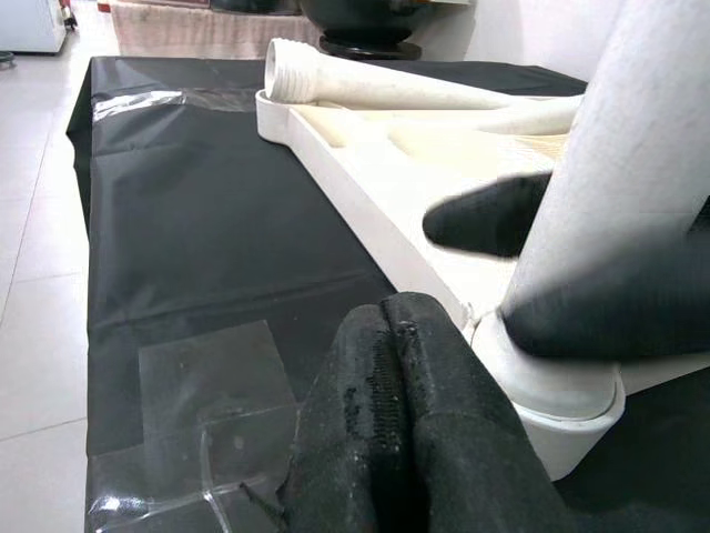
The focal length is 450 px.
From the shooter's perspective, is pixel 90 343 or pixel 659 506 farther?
pixel 90 343

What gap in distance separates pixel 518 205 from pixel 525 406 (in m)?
0.06

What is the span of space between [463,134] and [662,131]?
0.26m

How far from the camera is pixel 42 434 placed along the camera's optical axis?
2.379 feet

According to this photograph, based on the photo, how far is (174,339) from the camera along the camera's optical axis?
171 millimetres

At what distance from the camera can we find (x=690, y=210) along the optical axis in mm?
87

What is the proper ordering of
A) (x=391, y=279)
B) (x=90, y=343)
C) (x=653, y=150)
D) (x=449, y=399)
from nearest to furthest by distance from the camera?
(x=449, y=399)
(x=653, y=150)
(x=90, y=343)
(x=391, y=279)

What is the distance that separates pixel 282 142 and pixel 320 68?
6.1 cm

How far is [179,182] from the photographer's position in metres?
0.27

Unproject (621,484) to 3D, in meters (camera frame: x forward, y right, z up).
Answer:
(0.142, 0.084, -0.070)

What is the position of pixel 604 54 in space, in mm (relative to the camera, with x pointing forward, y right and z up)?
(87, 48, 41)

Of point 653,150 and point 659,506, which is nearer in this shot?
point 653,150

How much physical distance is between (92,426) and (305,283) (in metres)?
0.10

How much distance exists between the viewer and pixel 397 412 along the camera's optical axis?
0.201 feet

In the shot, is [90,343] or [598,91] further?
[90,343]

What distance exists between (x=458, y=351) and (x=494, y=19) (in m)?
0.97

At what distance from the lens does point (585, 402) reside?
4.61 inches

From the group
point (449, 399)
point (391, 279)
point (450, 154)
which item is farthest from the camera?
point (450, 154)

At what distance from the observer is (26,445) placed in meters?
0.71

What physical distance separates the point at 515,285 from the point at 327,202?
0.18 m

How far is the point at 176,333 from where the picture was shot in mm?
174

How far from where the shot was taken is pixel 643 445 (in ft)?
0.51

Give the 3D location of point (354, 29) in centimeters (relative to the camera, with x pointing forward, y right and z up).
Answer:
(83.8, -0.7, 44.1)
